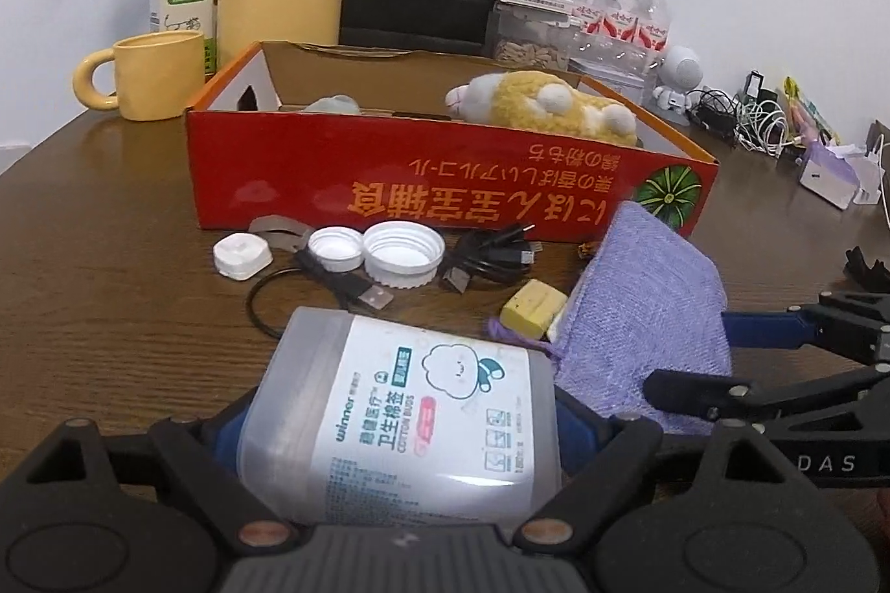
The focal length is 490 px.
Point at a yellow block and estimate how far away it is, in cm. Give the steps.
Position in the image: (534, 304)
Edge pixels: (512, 296), (553, 321)
Apparent size = √((553 - 512)² + (321 - 296)²) = 48 px
Real size ≈ 2.2 cm
Depth = focal length · real size / apparent size = 490 · 2.2 / 48 = 22.5 cm
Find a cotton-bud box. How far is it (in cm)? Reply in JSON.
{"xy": [410, 417], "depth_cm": 11.7}
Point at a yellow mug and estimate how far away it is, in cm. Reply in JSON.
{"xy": [151, 78], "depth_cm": 38.0}
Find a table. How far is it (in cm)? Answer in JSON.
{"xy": [54, 294], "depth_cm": 19.9}
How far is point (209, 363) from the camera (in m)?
0.18
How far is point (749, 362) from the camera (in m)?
0.22
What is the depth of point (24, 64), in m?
0.62
